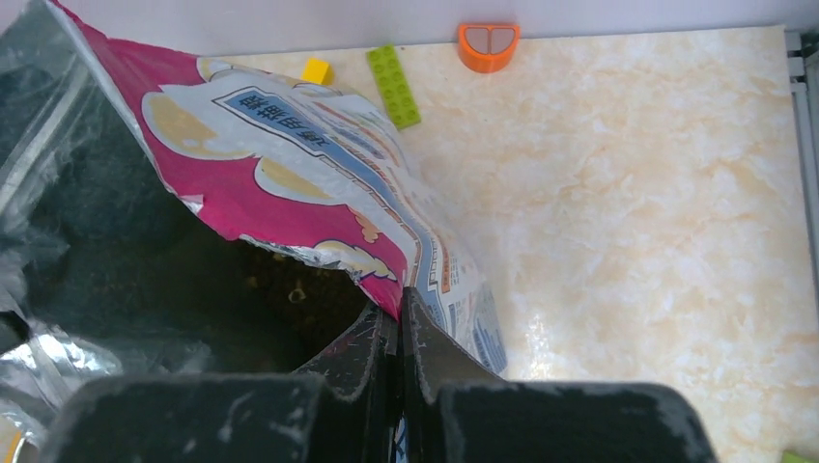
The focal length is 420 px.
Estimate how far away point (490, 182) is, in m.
0.453
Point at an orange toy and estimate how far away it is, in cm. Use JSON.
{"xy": [487, 40], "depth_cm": 43.8}
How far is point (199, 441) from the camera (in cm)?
3.0
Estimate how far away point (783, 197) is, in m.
0.430
